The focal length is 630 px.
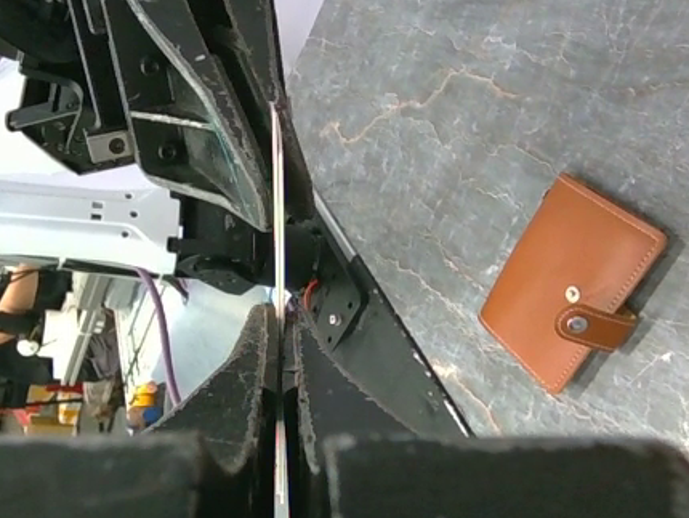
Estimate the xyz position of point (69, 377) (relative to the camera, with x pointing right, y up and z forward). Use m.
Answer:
(-0.656, -0.284, 1.452)

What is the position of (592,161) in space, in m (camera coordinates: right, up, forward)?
(0.143, 0.057, 0.376)

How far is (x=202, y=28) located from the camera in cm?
18.6

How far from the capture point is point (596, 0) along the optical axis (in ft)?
1.285

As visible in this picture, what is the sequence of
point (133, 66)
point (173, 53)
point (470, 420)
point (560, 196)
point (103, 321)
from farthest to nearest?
1. point (103, 321)
2. point (470, 420)
3. point (560, 196)
4. point (133, 66)
5. point (173, 53)

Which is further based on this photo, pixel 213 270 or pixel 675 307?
pixel 213 270

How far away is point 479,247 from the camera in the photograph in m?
0.440

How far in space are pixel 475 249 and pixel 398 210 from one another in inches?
3.87

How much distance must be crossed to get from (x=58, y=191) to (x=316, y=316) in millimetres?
249

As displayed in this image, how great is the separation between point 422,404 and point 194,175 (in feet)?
0.994

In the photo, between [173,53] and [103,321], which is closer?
[173,53]

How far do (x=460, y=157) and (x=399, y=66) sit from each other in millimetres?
133

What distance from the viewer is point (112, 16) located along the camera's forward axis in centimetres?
19.4

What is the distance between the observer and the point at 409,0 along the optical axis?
0.559 m

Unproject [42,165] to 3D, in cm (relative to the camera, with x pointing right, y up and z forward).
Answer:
(-17.9, 5.5, 35.6)

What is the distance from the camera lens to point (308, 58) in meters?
0.709

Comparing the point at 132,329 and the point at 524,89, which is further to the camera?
the point at 132,329

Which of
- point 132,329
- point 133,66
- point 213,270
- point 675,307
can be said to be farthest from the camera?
point 132,329

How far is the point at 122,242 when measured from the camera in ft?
1.604

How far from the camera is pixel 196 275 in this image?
527 millimetres

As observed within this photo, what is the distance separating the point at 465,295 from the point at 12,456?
16.63 inches

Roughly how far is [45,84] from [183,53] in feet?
0.609

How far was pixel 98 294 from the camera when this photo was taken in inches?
43.56
